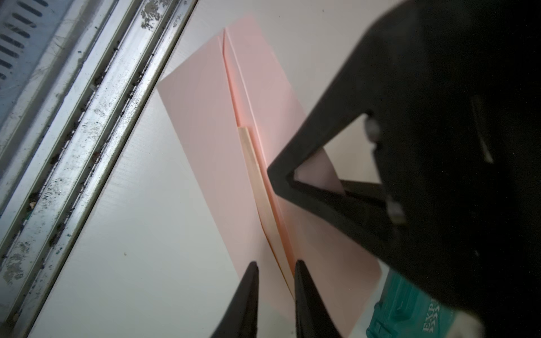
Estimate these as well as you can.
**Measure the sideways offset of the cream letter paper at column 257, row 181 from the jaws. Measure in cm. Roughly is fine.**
1 centimeter left

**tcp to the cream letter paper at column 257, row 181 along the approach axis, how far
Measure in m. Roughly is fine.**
around 0.04 meters

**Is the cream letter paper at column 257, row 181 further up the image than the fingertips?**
yes

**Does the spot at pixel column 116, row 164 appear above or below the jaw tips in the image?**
above

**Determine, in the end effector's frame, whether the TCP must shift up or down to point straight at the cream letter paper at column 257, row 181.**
up

